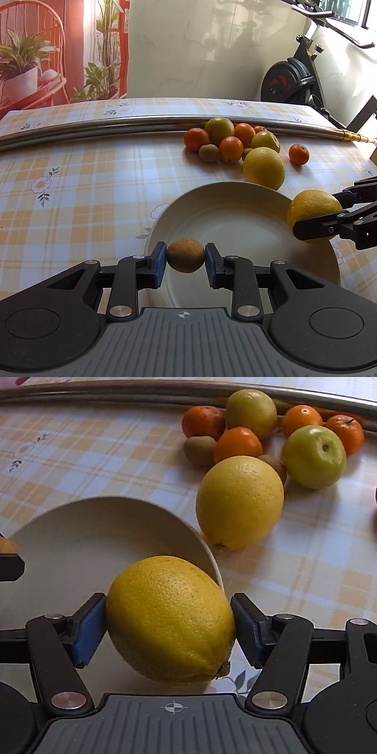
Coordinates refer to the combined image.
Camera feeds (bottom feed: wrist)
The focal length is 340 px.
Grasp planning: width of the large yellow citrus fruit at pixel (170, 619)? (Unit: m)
0.046
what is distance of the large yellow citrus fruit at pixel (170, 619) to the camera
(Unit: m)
0.111
